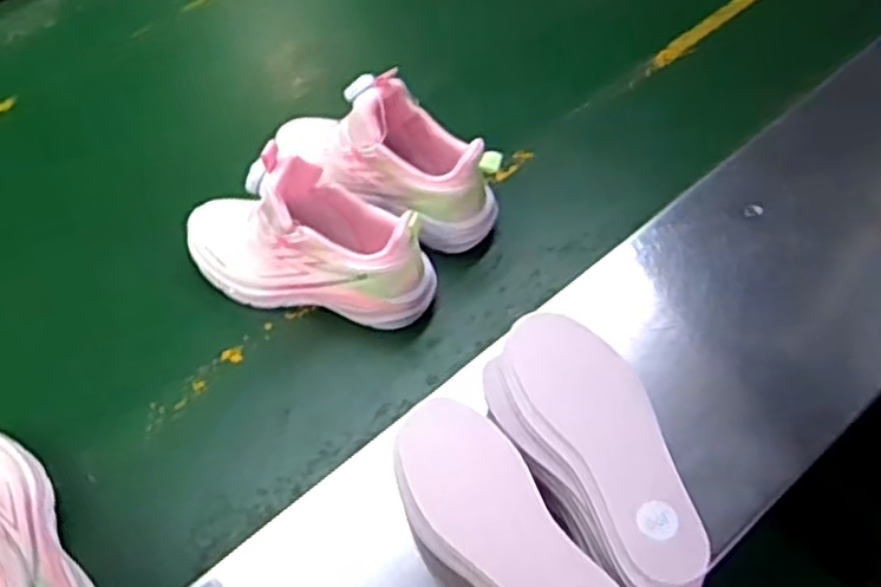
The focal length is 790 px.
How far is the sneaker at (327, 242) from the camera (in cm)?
67.5
